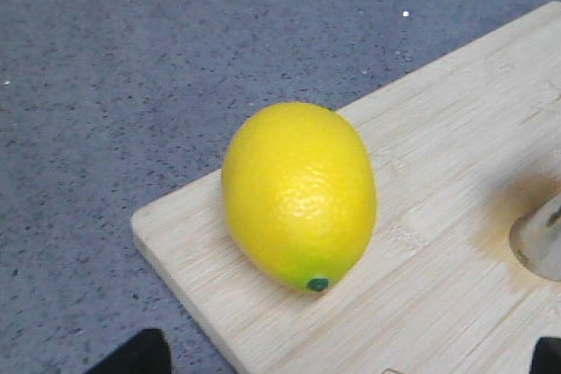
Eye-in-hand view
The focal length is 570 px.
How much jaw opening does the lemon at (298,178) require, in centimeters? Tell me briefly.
The real width of the lemon at (298,178) is roughly 6.1 centimeters.
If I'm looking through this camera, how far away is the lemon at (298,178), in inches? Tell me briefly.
Measured from the camera, the lemon at (298,178) is 8.5 inches away.
